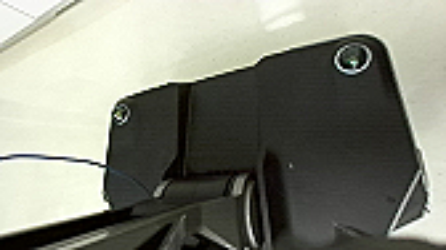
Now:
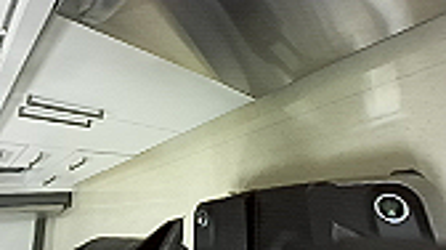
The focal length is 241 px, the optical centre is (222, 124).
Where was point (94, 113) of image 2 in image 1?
out of view
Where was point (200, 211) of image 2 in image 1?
[120, 105]
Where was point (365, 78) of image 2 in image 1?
out of view
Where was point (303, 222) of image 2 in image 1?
[248, 102]
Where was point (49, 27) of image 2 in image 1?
out of view
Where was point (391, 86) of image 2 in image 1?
out of view
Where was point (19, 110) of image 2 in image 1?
out of view
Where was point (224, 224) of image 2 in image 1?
[149, 118]
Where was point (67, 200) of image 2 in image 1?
out of view
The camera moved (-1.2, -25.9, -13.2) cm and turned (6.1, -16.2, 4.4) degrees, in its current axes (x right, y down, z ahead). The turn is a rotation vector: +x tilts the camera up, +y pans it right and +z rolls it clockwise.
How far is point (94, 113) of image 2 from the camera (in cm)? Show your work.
In image 1: out of view, so can't triangulate
Depth: about 91.5 cm
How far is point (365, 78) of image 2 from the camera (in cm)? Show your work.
In image 1: out of view, so can't triangulate
Depth: about 81.6 cm
